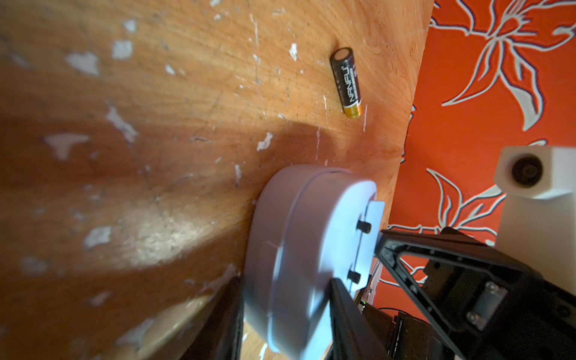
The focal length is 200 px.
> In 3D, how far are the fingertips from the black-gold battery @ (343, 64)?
12.2 centimetres
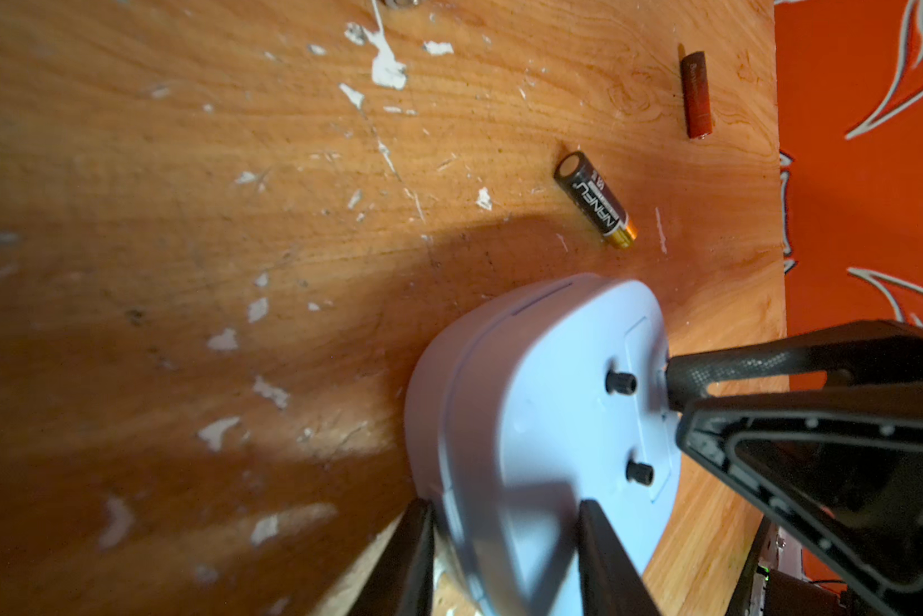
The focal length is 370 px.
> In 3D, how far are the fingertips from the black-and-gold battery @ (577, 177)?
11.2 centimetres
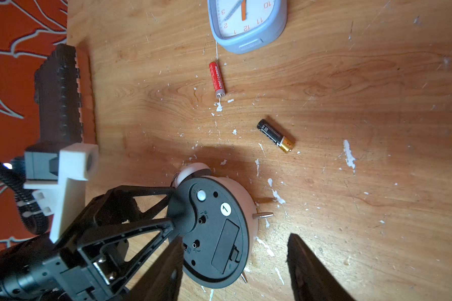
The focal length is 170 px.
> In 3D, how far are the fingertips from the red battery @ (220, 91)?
19.4 centimetres
